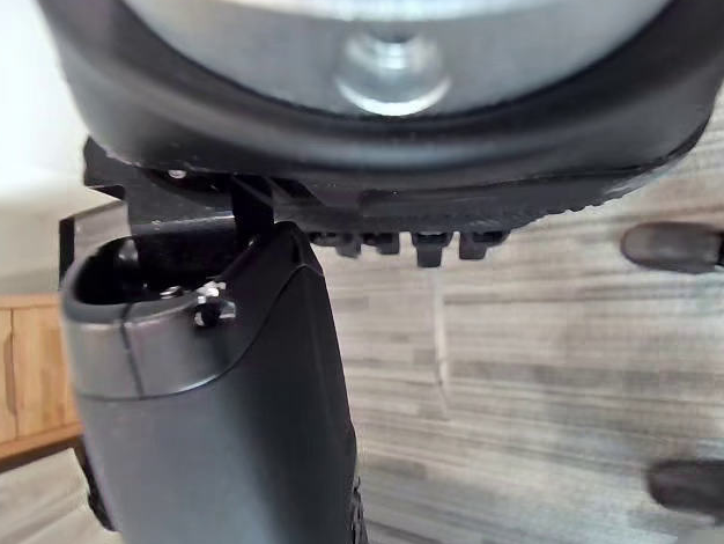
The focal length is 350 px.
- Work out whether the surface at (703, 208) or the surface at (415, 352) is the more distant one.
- the surface at (415, 352)
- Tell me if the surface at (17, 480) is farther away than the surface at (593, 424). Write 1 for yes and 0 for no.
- 1
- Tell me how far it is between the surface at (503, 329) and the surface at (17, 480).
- approximately 1.043m
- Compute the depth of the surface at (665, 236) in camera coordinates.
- approximately 0.480m
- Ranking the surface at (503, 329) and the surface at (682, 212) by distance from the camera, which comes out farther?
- the surface at (503, 329)
